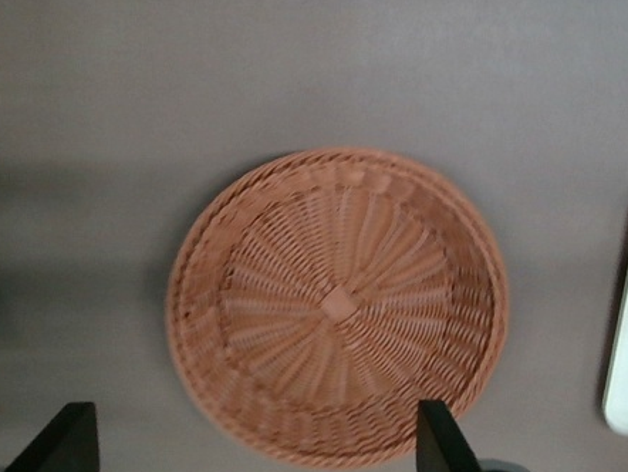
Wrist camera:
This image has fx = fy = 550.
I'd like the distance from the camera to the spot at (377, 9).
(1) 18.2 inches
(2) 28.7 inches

1

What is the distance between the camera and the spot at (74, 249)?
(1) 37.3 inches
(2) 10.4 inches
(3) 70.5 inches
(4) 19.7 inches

4

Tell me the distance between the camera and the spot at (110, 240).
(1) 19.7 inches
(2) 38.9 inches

1

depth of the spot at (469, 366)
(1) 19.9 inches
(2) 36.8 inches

1

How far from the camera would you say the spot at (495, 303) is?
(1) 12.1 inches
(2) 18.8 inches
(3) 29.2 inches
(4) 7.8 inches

2

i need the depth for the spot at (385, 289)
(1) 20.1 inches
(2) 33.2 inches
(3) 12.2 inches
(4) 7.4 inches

1

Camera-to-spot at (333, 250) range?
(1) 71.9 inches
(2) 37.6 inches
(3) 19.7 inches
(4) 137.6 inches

3

